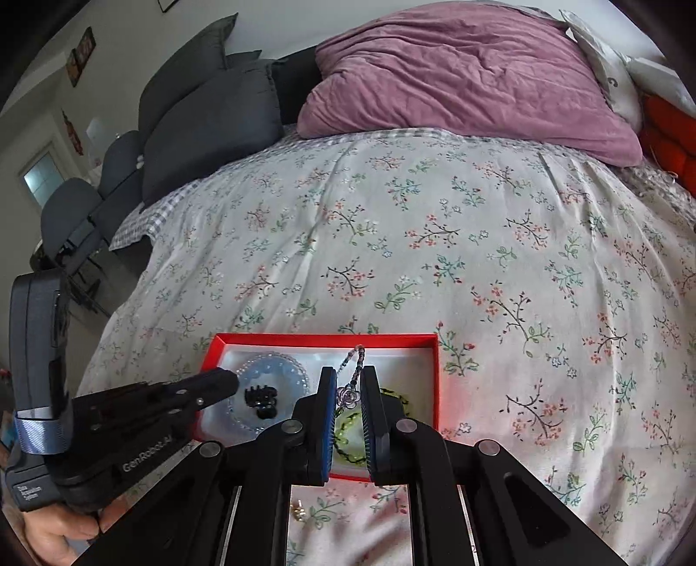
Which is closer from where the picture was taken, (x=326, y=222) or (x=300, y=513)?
(x=300, y=513)

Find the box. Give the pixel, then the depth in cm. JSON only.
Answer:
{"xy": [322, 338], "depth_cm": 18.4}

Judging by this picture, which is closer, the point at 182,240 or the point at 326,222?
the point at 326,222

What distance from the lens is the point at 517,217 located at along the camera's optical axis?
9.89 inches

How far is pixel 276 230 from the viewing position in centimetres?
36.8

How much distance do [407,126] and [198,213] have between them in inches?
18.62

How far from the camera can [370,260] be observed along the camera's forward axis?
28.2 cm

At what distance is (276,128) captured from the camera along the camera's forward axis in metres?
0.651

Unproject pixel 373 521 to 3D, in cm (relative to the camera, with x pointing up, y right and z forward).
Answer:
(-14.7, 1.6, 14.1)

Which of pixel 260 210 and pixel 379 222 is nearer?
pixel 379 222

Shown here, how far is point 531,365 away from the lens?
0.577ft

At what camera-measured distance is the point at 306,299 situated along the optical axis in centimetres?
27.7

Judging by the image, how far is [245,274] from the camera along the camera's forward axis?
322 millimetres

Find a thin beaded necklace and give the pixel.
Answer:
[358,355]

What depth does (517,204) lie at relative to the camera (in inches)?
10.05

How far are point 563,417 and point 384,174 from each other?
1.116 feet

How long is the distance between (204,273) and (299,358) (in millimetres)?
257

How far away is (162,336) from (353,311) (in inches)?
10.65

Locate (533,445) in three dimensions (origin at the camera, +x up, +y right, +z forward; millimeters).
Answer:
(-98, 130, 138)
